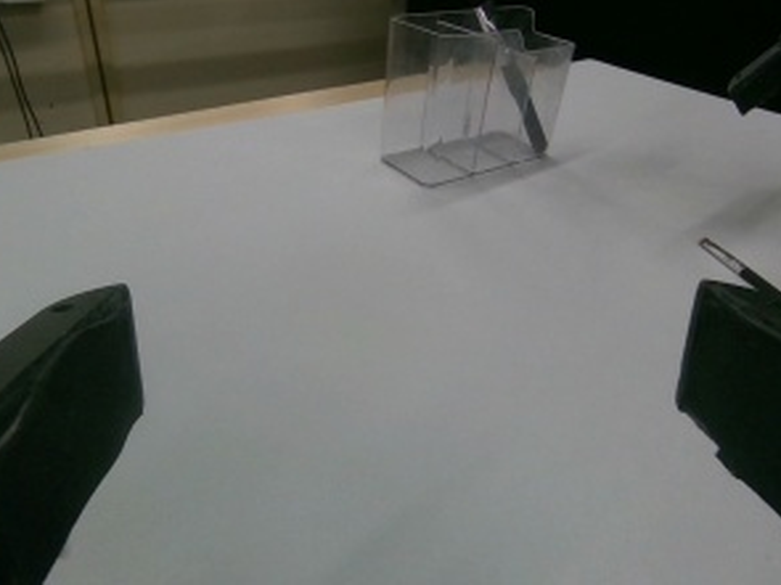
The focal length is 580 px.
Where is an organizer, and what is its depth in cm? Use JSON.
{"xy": [475, 78], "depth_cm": 36.4}
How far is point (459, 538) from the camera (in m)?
0.18
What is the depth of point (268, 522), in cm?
18.6
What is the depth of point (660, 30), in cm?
92.9
